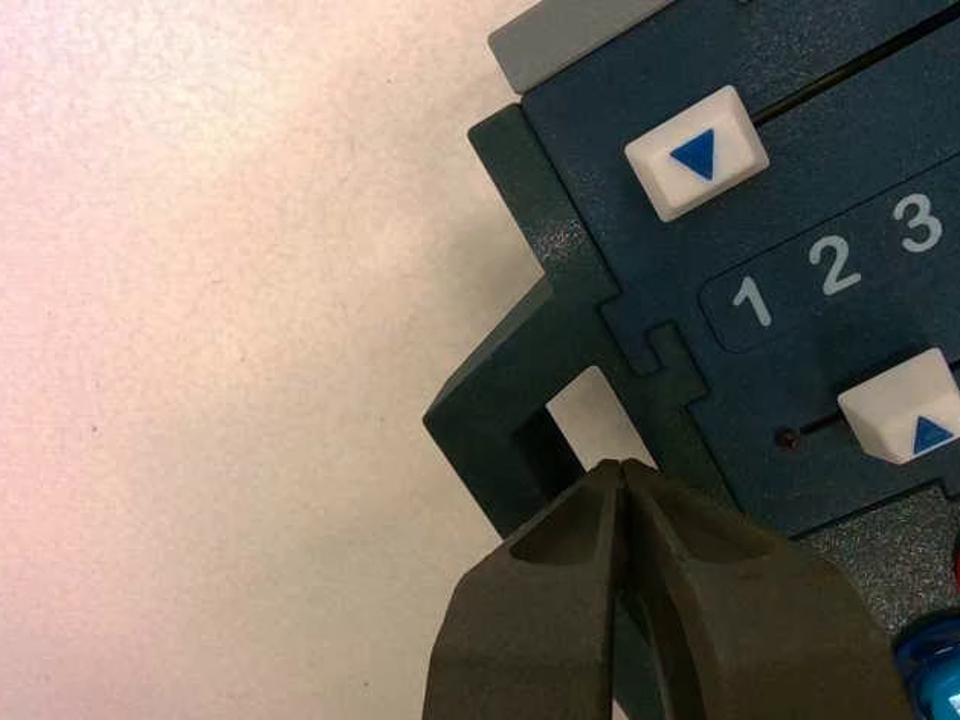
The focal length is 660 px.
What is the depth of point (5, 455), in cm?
24.1
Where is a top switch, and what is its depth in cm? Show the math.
Location: (699, 153)
Edges: (643, 185), (752, 123)
Span in pixels = sqrt((752 - 643)**2 + (185 - 123)**2) = 125 px
Real span ~ 1.8 cm
Distance = focal length * real span / span in pixels = 660 * 1.8 / 125 = 9.5 cm
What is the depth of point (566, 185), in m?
0.107
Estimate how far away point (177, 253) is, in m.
0.210
